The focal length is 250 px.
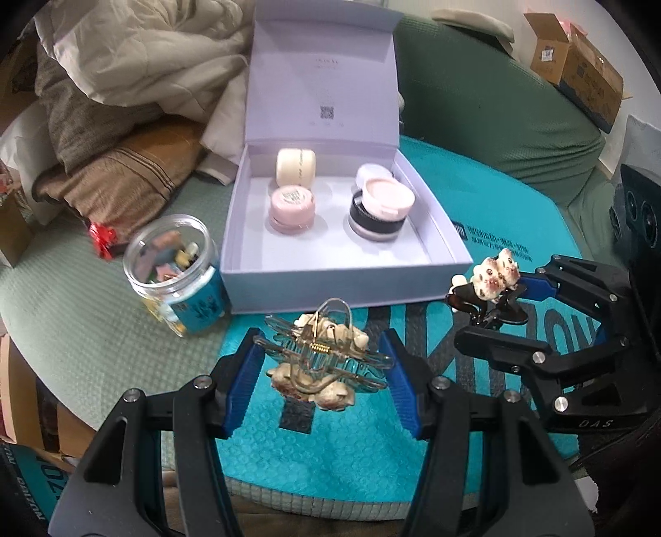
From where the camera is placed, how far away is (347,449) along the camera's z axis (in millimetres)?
151

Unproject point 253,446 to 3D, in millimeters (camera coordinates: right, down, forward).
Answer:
(-50, 131, 145)

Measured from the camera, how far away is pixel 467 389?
0.19m

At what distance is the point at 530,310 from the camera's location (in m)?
0.25

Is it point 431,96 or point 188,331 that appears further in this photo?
point 431,96

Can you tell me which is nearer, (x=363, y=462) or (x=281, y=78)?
(x=363, y=462)

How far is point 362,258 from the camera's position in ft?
0.86

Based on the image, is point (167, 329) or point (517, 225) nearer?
point (167, 329)

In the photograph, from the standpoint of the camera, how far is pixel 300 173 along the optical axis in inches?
11.44

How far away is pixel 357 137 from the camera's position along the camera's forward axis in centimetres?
31.7

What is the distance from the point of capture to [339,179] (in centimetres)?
35.0

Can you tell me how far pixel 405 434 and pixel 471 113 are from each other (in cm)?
63.5

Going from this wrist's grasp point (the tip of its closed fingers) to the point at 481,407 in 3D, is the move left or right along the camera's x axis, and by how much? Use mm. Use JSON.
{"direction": "right", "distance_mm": 49}

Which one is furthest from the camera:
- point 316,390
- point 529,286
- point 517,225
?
point 517,225

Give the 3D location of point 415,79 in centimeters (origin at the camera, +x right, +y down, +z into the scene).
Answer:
(20.6, -41.1, 42.4)

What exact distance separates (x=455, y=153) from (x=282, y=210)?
48.4cm

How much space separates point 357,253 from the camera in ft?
0.88

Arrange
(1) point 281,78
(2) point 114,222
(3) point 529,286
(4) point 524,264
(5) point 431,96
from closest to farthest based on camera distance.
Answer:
(3) point 529,286, (2) point 114,222, (1) point 281,78, (4) point 524,264, (5) point 431,96

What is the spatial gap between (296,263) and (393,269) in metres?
0.10

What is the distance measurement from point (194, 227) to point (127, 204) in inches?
6.43

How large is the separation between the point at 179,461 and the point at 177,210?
318 mm

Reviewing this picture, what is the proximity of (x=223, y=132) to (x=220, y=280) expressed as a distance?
0.750 ft

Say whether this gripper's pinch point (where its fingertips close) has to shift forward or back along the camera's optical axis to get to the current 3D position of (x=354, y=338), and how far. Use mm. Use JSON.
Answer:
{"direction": "back", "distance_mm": 33}

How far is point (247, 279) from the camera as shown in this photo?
0.17m

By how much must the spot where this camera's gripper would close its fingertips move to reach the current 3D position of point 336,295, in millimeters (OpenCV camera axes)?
(12, -10, 77)

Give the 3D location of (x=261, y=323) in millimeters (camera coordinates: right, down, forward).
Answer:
(-53, 50, 210)

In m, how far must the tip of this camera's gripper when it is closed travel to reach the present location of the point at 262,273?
0.07
